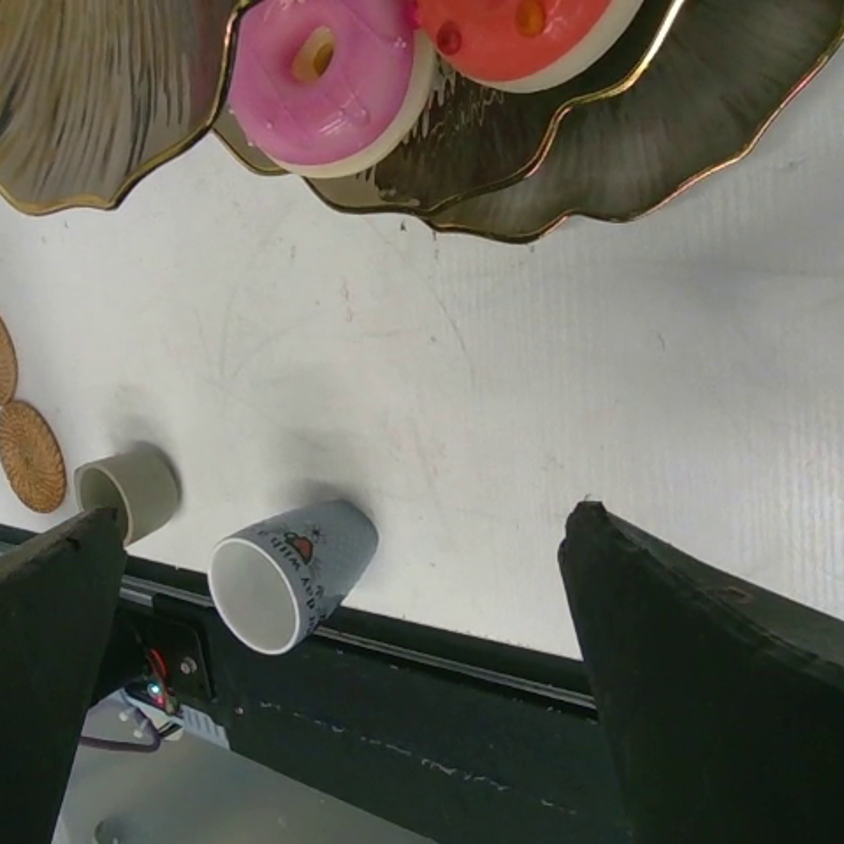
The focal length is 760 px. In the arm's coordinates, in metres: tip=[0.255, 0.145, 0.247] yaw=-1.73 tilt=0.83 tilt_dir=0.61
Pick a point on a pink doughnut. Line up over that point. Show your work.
Pink doughnut: at (333, 71)
Going straight down, the gripper lands at: (677, 332)
Offset right in the image: about -0.067 m
Offset up in the image: about 0.093 m
Image right, in the arm's axes = (cos(yaw), sin(yaw)) = (cos(-1.73), sin(-1.73)) = (-0.159, -0.987)
Image up, in the arm's axes = (-sin(yaw), cos(yaw)) = (0.987, -0.159)
Move = offset right * image right + offset up * image up = -0.067 * (-0.159, -0.987) + 0.093 * (0.987, -0.159) = (0.102, 0.051) m
Goal = tip + move = (0.255, 0.145) + (0.102, 0.051) = (0.357, 0.196) m
Distance to move = sqrt(0.102^2 + 0.051^2) = 0.114 m
Lined up before moving (within 0.02 m)? 0.114 >= 0.02, so no
